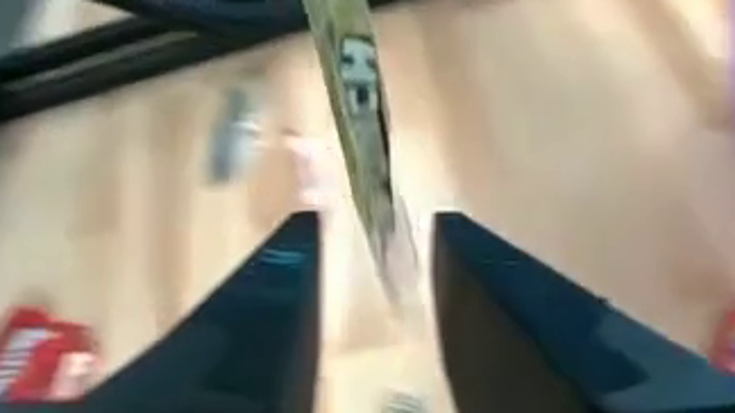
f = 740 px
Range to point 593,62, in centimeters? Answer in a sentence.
The depth of point 593,62 is 49.1 cm.
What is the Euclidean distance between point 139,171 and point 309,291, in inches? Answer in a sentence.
From point 139,171 to point 309,291 it is 19.4 in.
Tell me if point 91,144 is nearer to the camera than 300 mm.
No.
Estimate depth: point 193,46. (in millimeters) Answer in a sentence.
From where the picture was taken, point 193,46 is about 598 mm away.
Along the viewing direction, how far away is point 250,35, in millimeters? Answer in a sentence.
In this image, the depth of point 250,35 is roughly 589 mm.
